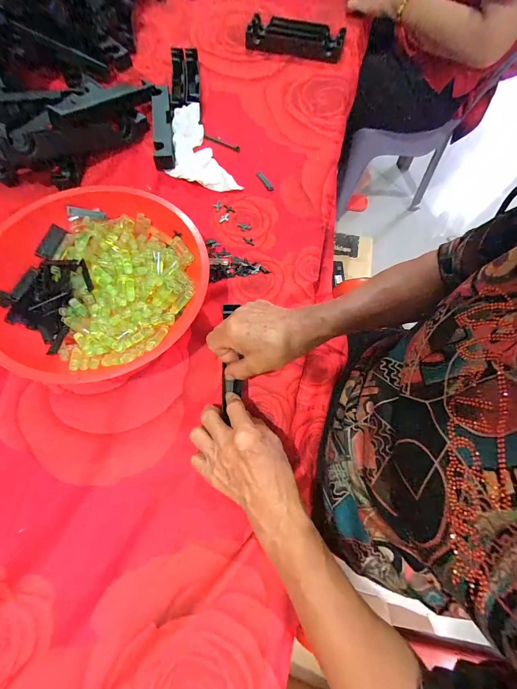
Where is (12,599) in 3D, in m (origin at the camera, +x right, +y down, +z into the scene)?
(-0.228, 0.237, 0.272)

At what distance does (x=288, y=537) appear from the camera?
0.822 feet

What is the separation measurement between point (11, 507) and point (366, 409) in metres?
0.380

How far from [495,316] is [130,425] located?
35.3cm

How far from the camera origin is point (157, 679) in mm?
255

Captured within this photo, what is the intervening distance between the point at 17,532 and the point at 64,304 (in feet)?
0.797

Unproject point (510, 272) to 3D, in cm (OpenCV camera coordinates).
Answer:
(18.3, -5.2, 21.3)

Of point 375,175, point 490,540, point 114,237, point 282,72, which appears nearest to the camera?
point 490,540

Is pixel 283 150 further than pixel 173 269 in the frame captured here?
Yes

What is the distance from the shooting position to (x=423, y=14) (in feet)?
2.079

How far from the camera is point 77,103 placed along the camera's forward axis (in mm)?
444

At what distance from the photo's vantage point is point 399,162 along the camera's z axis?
1.268 metres

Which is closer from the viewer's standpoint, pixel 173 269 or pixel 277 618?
pixel 277 618

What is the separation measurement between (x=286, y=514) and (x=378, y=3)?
42.85 inches

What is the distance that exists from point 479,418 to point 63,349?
1.334ft

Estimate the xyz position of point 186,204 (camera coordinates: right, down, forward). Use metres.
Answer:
(-0.116, -0.227, 0.474)

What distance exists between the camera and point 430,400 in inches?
9.41

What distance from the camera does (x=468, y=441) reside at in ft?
0.651

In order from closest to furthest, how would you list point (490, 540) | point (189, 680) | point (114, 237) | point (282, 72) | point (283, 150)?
1. point (490, 540)
2. point (189, 680)
3. point (114, 237)
4. point (283, 150)
5. point (282, 72)

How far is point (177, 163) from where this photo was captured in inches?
18.77

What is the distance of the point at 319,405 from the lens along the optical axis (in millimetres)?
374

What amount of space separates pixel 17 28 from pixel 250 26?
0.416 metres

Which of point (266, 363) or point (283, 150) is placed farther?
point (283, 150)
